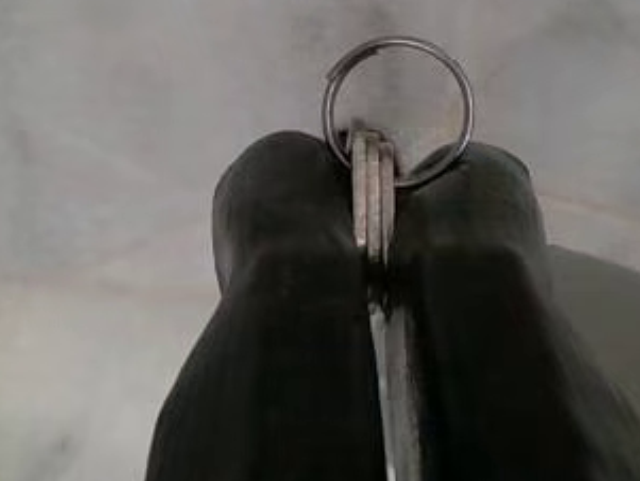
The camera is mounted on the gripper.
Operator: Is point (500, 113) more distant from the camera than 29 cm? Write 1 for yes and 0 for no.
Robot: 1
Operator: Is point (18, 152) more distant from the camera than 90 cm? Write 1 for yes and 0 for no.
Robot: 0
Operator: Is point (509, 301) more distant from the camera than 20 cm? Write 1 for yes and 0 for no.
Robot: 0
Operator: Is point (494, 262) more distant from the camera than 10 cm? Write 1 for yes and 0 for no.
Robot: 0
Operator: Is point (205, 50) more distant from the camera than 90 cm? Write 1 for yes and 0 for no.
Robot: 0
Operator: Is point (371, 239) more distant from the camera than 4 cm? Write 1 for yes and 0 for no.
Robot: 1
